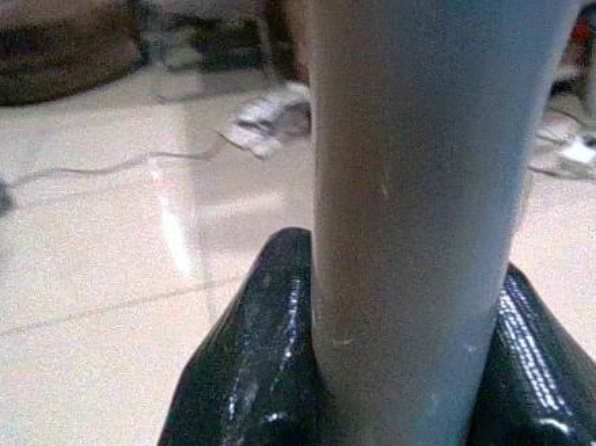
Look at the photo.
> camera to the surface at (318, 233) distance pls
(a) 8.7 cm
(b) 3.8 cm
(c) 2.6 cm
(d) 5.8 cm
d
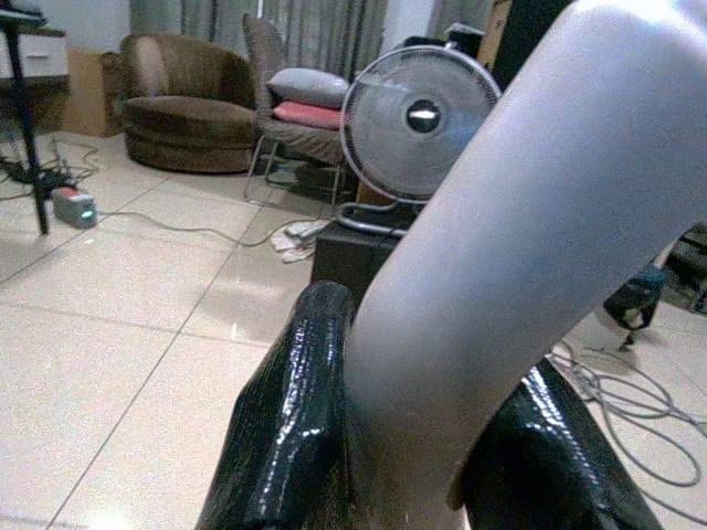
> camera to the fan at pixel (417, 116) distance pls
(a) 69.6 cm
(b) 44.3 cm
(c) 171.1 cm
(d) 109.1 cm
d
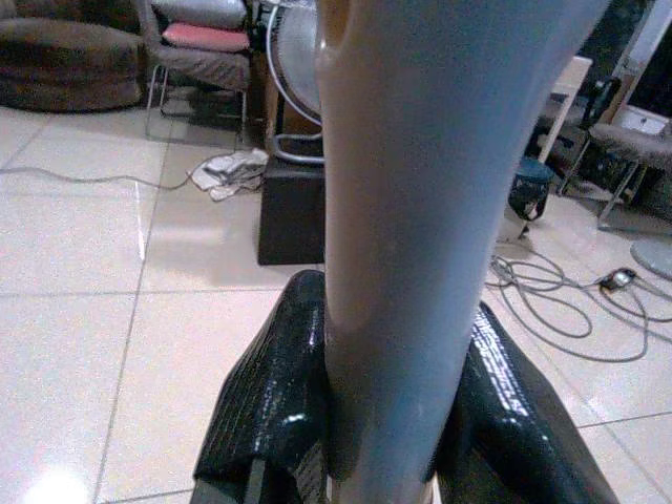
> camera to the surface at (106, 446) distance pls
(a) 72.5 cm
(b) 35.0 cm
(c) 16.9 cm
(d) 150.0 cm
a
